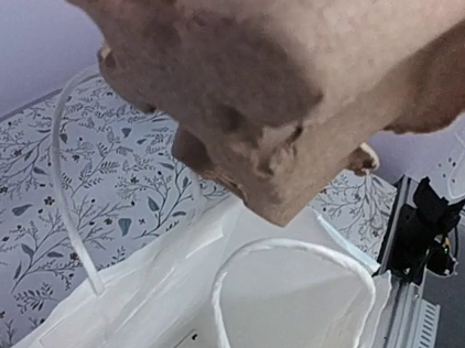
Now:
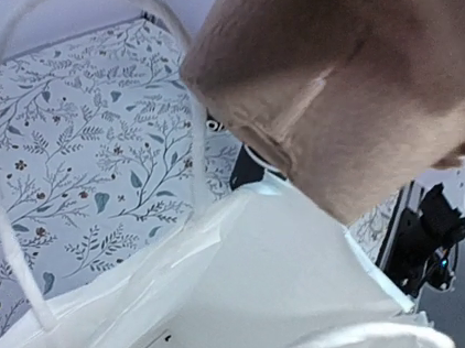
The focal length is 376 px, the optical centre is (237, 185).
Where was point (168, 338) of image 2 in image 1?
[194, 337]
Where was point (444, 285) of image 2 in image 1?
[447, 271]
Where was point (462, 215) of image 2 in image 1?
[449, 202]
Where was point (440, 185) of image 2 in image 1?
[426, 179]
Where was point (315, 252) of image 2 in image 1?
[299, 236]
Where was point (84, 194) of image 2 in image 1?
[108, 220]
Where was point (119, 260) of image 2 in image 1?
hidden
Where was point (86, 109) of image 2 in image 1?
[101, 146]
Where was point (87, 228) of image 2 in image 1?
[115, 249]
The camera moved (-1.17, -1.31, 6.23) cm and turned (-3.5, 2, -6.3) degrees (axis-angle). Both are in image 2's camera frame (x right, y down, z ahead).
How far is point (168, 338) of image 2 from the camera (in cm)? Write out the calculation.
In image 1: (194, 337)
Lens distortion: too large to triangulate
Depth by eye ≈ 37.1 cm
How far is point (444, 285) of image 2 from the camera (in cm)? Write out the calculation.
In image 1: (447, 271)
Lens distortion: too large to triangulate
Depth by eye ≈ 57.3 cm
